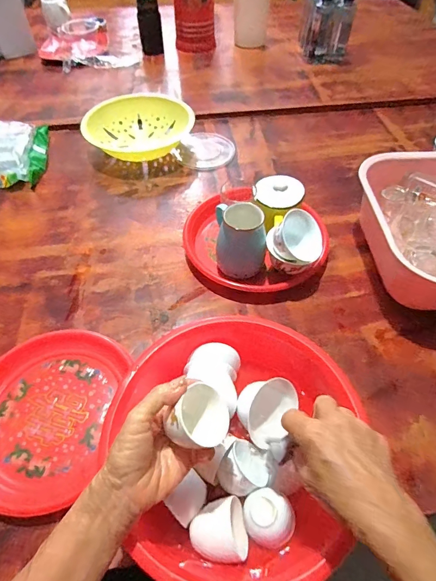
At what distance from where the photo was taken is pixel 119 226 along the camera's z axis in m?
0.696

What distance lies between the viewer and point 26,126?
0.831m

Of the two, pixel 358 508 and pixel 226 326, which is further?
pixel 226 326

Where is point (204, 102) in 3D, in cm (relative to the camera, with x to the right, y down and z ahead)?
(-3.6, -50.8, 96.5)

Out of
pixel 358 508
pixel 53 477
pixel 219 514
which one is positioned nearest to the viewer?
pixel 358 508

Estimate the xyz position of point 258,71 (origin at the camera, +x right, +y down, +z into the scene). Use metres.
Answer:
(0.120, -0.655, 1.065)

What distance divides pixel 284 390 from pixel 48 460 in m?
0.307

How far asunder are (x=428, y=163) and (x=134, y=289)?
54.6 centimetres

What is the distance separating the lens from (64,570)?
0.895 ft

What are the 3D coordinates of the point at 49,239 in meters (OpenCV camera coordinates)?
(-0.319, -0.097, 0.672)

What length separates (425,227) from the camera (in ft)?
1.888

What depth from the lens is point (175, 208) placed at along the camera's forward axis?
2.385 ft

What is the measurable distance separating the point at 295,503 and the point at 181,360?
210mm

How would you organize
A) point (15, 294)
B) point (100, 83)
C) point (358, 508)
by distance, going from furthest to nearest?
point (100, 83) > point (15, 294) > point (358, 508)

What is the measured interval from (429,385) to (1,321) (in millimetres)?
645

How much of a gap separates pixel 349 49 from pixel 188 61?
0.504 meters

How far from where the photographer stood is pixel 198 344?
47.5 cm

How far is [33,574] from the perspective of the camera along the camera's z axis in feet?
0.891

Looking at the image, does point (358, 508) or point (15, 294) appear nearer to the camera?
point (358, 508)

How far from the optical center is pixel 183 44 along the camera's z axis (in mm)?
1113

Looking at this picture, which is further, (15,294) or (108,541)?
(15,294)

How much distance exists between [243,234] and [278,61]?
83.2 cm

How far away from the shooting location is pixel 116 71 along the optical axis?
3.512ft
